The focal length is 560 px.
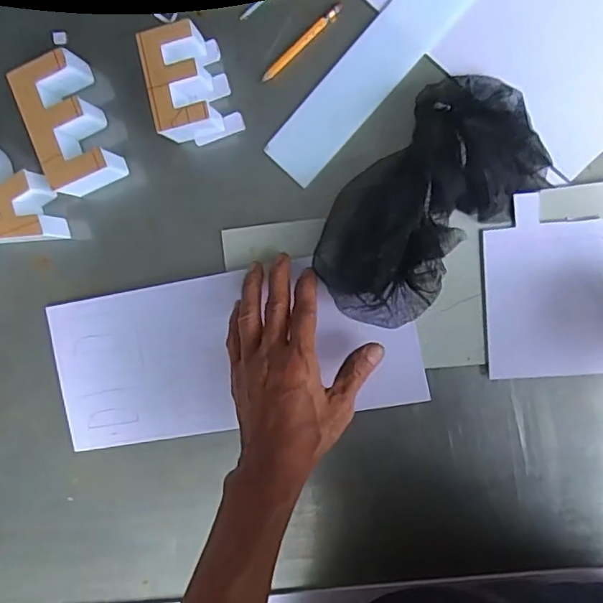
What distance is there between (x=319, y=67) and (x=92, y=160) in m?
0.211

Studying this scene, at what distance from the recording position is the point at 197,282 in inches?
19.76

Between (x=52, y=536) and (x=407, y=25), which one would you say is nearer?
(x=407, y=25)

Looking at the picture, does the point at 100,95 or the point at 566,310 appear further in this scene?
the point at 100,95

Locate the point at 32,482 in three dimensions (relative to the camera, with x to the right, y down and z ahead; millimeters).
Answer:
(-265, 178, 550)

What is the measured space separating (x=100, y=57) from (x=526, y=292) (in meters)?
0.457

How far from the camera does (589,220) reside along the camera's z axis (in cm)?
44.6

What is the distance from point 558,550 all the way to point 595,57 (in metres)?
0.408

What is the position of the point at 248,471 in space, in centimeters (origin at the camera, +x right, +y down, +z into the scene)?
(-3.9, 12.5, 40.8)

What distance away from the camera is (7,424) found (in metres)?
0.549

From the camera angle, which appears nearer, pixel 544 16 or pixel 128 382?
pixel 544 16

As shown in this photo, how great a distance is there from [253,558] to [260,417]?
9.5cm

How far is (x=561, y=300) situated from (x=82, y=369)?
431 millimetres

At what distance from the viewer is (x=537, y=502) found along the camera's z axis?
1.551 feet

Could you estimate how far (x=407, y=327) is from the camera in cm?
47.3

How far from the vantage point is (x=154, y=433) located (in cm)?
51.2

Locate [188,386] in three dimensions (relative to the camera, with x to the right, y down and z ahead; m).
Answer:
(-0.103, 0.077, 0.506)

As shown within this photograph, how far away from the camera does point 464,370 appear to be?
0.474 m

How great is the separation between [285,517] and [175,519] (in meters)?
0.185

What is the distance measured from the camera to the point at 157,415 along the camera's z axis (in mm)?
511

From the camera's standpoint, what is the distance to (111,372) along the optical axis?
52.2cm
